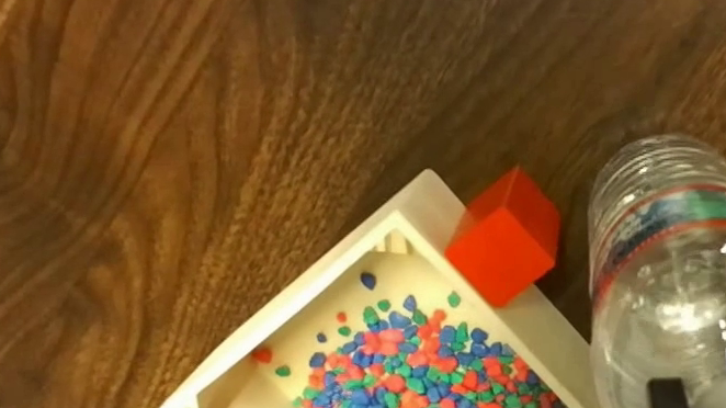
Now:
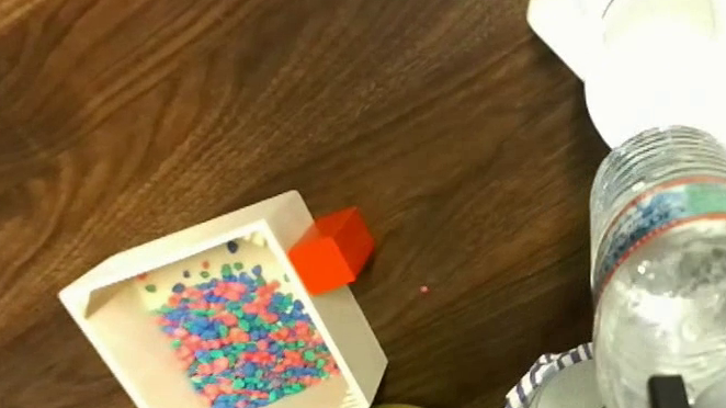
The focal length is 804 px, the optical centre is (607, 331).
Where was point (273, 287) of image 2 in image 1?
[438, 321]
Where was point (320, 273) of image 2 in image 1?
[497, 274]
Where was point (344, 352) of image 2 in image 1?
[563, 377]
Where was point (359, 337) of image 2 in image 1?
[574, 353]
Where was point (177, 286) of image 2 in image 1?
[315, 358]
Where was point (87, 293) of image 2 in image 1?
[193, 399]
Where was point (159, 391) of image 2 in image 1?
out of view
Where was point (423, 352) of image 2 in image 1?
hidden
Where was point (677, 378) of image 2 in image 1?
moved
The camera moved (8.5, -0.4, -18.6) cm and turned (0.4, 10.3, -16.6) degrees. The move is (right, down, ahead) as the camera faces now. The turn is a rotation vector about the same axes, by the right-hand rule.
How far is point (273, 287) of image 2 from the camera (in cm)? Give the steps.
Same point in image 1: (438, 321)
Lens distortion: small
Without the rotation = (438, 321) rotated by (-0.4, -10.3, 16.6) degrees = (291, 254)
Disparity in y = 254 - 287 = -33 px
Pixels from centre = 254 - 331 = -77 px
Depth = (focal length * move down - pixels from centre * move ahead) / disparity = (804 * (-0.4) - (-77) * (-18.6)) / (-33) = (-321.6 - 1432.2) / (-33) = -1753.8 / (-33) = 53.1 cm
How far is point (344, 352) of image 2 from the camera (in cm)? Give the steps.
Same point in image 1: (563, 377)
Lens distortion: small
Without the rotation = (563, 377) rotated by (-0.4, -10.3, 16.6) degrees = (404, 348)
Disparity in x = 404 - 344 = 60 px
Pixels from centre = 404 - 607 = -203 px
Depth = (focal length * move right - pixels from centre * move ahead) / disparity = (804 * 8.5 - (-203) * (-18.6)) / 60 = (6834 - 3775.8) / 60 = 3058.2 / 60 = 51.0 cm
